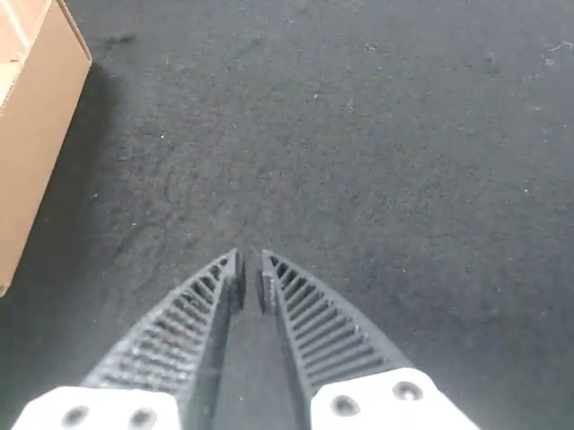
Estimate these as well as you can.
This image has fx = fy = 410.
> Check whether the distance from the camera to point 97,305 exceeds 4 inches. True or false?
True.
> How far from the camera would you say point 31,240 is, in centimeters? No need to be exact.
Somewhere near 21 centimeters.
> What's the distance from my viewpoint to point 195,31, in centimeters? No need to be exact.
About 27 centimeters.
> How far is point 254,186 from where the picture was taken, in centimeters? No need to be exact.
Depth: 22 centimeters.
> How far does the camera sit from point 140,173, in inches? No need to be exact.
Roughly 9 inches.
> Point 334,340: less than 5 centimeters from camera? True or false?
False.
